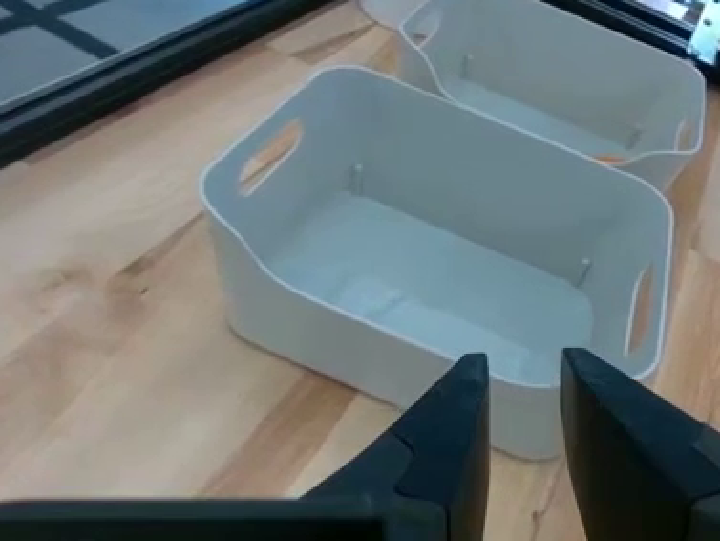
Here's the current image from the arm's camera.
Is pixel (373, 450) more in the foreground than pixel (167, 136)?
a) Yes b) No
a
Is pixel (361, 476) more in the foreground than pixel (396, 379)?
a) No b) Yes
b
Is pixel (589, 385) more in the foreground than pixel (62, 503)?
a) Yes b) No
b
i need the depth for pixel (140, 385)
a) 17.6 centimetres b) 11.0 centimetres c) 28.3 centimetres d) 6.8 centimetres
c
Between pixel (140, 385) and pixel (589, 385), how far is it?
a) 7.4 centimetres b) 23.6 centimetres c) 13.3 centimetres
b
